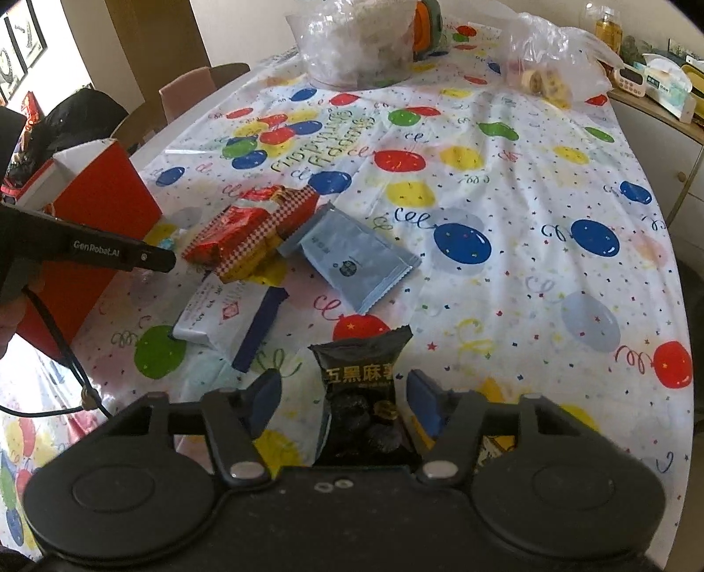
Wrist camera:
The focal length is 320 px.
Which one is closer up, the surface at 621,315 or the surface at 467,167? surface at 621,315
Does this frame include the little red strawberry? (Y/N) N.
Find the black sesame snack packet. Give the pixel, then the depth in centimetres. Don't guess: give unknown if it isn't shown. 361,396, 13 centimeters
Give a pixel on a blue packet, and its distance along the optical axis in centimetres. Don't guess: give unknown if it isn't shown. 357,260, 21 centimeters
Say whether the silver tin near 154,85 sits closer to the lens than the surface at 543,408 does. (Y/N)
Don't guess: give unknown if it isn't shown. unknown
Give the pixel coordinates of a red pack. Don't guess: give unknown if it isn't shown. 247,229
